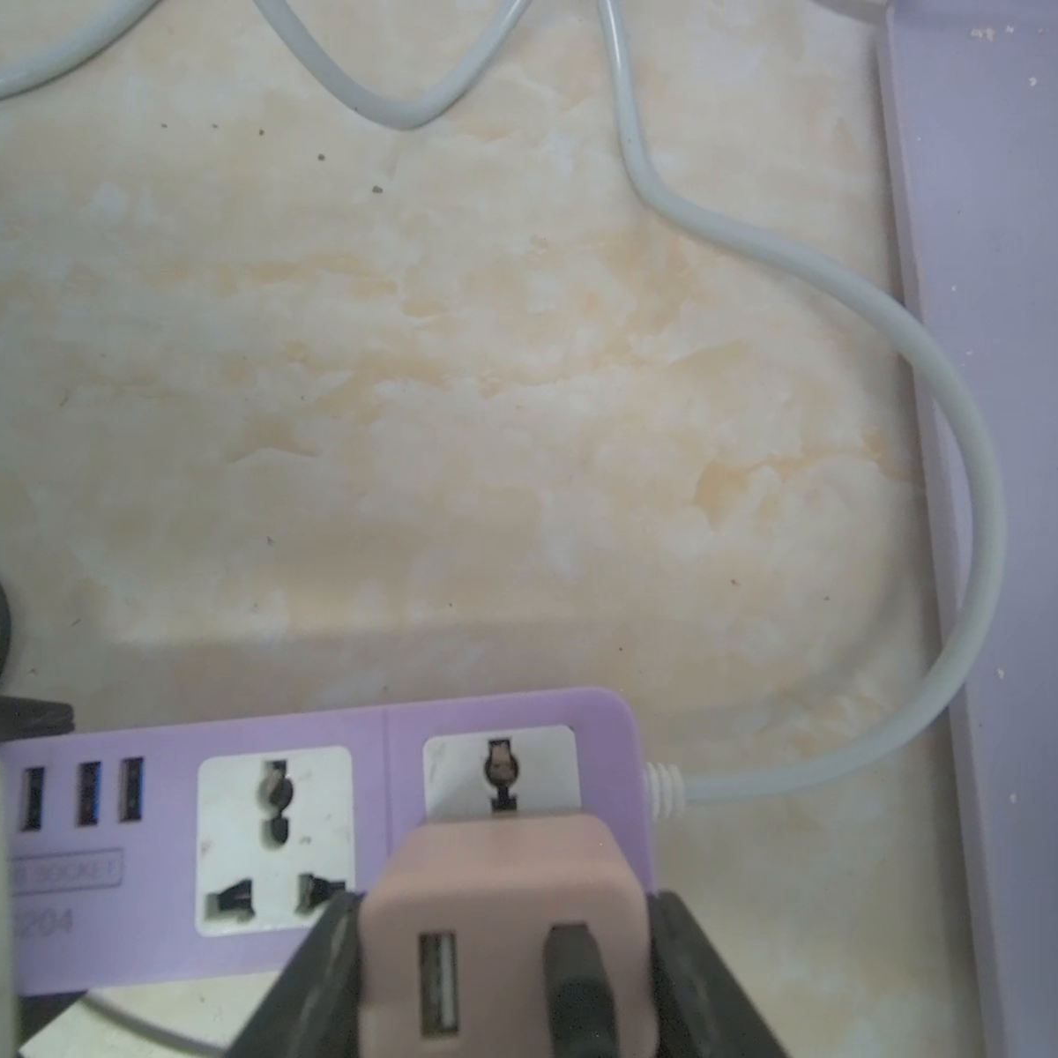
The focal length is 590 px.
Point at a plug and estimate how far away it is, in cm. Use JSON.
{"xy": [487, 901], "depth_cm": 8.0}
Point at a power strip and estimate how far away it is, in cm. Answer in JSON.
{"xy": [187, 835], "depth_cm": 11.9}
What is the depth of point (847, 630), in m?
0.167
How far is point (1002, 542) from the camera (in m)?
0.164
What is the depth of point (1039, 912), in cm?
15.2
